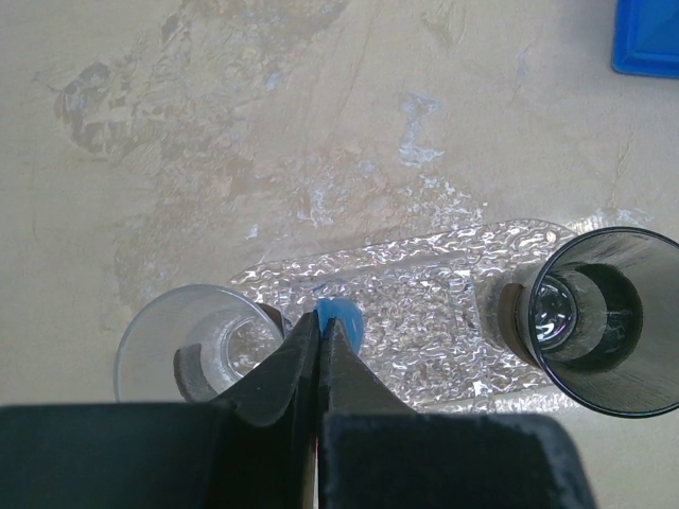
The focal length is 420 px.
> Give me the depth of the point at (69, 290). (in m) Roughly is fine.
approx. 0.31 metres
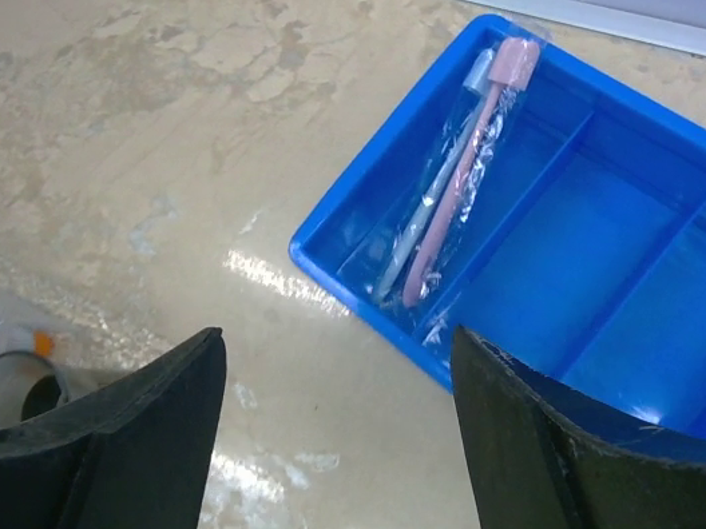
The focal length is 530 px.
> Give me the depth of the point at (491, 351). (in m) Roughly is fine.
approx. 0.12 metres
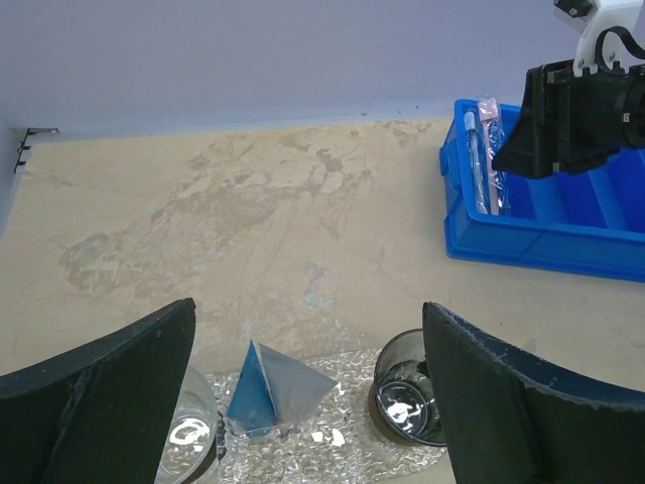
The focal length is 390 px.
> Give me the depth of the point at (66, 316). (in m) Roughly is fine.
approx. 0.40 metres
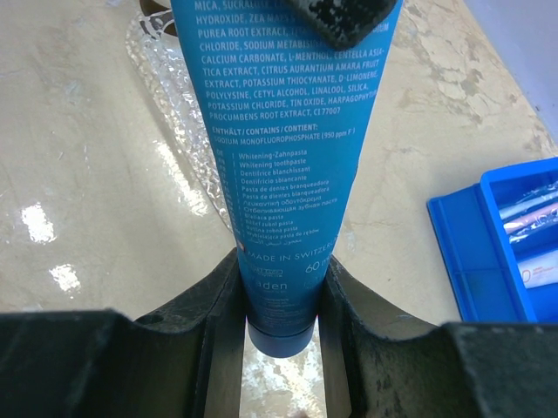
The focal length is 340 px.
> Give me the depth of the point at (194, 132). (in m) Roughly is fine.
approx. 0.34 metres
